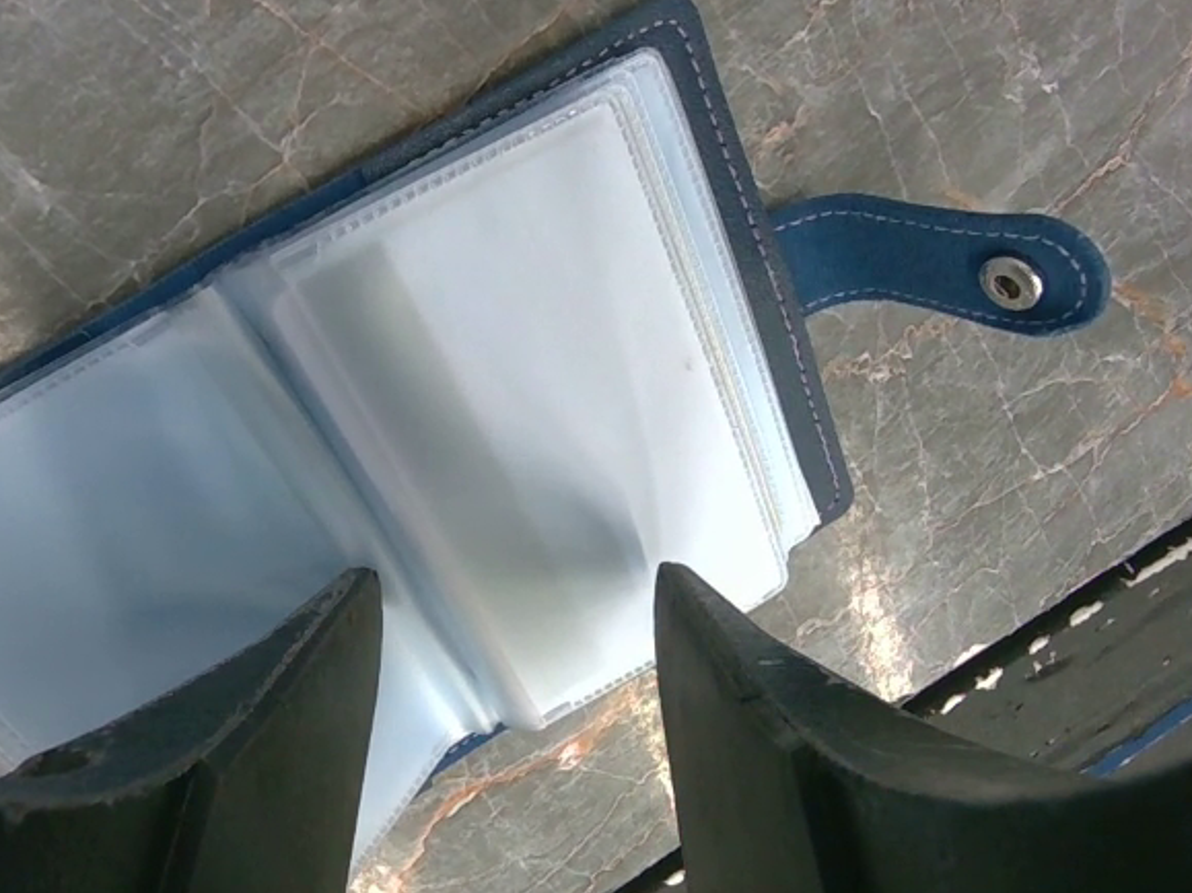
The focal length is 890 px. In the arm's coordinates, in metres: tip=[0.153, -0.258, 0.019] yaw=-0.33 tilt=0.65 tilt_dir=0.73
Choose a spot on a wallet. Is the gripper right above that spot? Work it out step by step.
Wallet: at (464, 385)
Spot straight below the gripper: (513, 587)
Gap right in the picture ≈ -0.008 m
Gap up in the picture ≈ 0.035 m
Picture right, in the arm's axes = (cos(yaw), sin(yaw)) = (cos(-0.33), sin(-0.33)) = (0.946, -0.324)
Picture up, in the arm's axes = (-sin(yaw), cos(yaw)) = (0.324, 0.946)
Move = gap right × picture right + gap up × picture up = -0.008 × (0.946, -0.324) + 0.035 × (0.324, 0.946) = (0.004, 0.036) m
Target = tip + move = (0.153, -0.258) + (0.004, 0.036) = (0.157, -0.222) m
Length of the move = √(0.004² + 0.036²) = 0.036 m
Lined up (within 0.02 m)? 0.036 ≥ 0.02, so no
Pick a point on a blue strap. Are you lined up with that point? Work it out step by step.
Blue strap: at (871, 247)
Spot straight below the gripper: (513, 587)
Gap right in the picture ≈ 0.065 m
Gap up in the picture ≈ 0.053 m
Picture right, in the arm's axes = (cos(yaw), sin(yaw)) = (cos(-0.33), sin(-0.33)) = (0.946, -0.324)
Picture up, in the arm's axes = (-sin(yaw), cos(yaw)) = (0.324, 0.946)
Move = gap right × picture right + gap up × picture up = 0.065 × (0.946, -0.324) + 0.053 × (0.324, 0.946) = (0.079, 0.029) m
Target = tip + move = (0.153, -0.258) + (0.079, 0.029) = (0.232, -0.229) m
Length of the move = √(0.079² + 0.029²) = 0.084 m
Lined up (within 0.02 m)? 0.084 ≥ 0.02, so no
